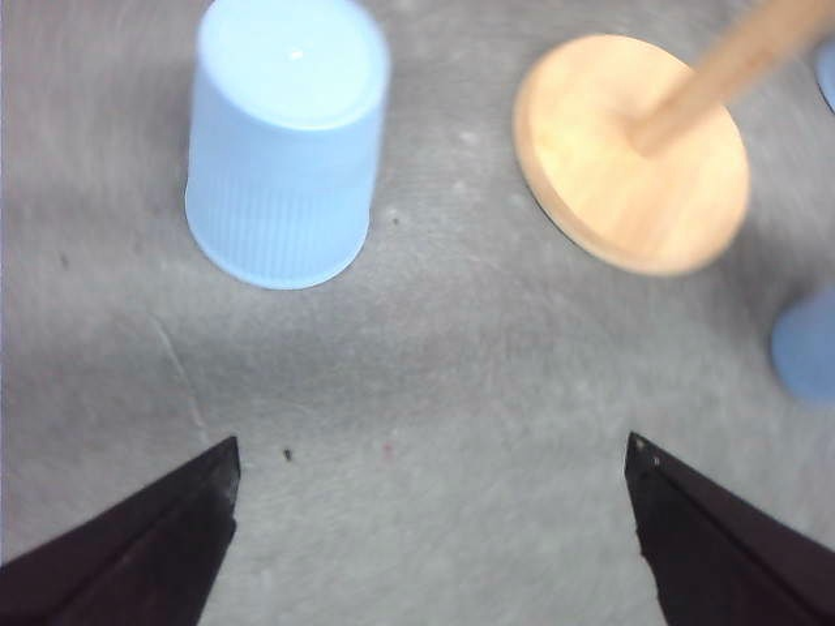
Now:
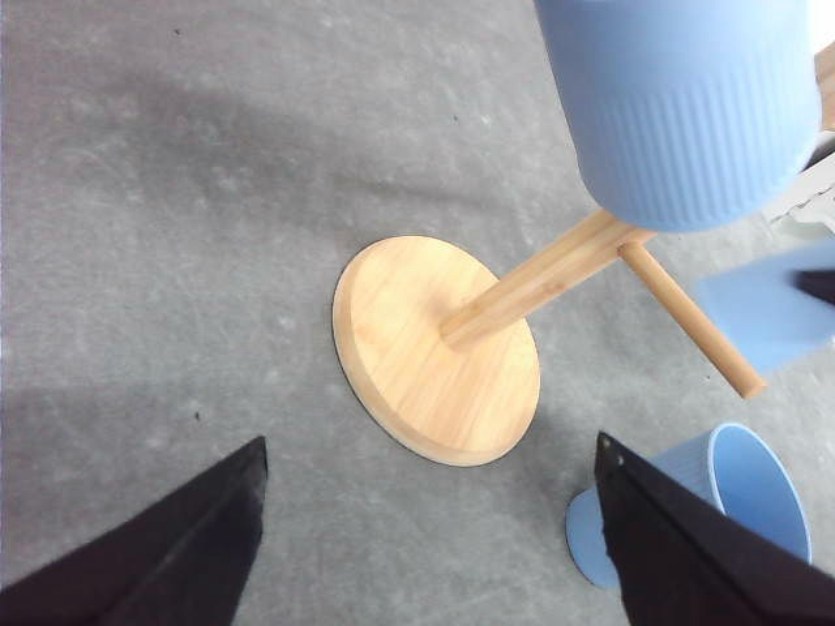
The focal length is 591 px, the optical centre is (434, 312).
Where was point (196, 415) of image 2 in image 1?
[394, 221]
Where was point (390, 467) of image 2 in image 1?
[574, 273]
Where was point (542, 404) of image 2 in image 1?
[749, 216]
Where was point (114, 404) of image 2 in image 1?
hidden
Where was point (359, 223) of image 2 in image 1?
[539, 30]
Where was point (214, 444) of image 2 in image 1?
[412, 245]
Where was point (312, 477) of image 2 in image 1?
[498, 278]
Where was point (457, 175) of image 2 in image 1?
out of view
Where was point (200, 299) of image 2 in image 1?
[389, 118]
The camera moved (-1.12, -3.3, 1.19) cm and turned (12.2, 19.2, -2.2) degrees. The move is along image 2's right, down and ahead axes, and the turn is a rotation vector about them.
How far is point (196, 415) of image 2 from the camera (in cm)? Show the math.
Match in image 1: (394, 221)
Lens distortion: small
Corrected for the turn = (394, 221) rotated by (-12.2, -19.2, 2.2) degrees = (185, 341)
Disparity in y = 341 - 415 = -74 px
Pixels from centre = 341 - 312 = 29 px
Depth = (focal length * move down - pixels from centre * move ahead) / disparity = (591 * (-3.3) - 29 * 1.19) / (-74) = (-1950.3 - 34.51) / (-74) = -1984.81 / (-74) = 26.8 cm
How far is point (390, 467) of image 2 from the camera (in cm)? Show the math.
Match in image 1: (574, 273)
Lens distortion: small
Corrected for the turn = (574, 273) rotated by (-12.2, -19.2, 2.2) degrees = (372, 402)
Disparity in y = 402 - 467 = -65 px
Pixels from centre = 402 - 312 = 90 px
Depth = (focal length * move down - pixels from centre * move ahead) / disparity = (591 * (-3.3) - 90 * 1.19) / (-65) = (-1950.3 - 107.1) / (-65) = -2057.4 / (-65) = 31.7 cm
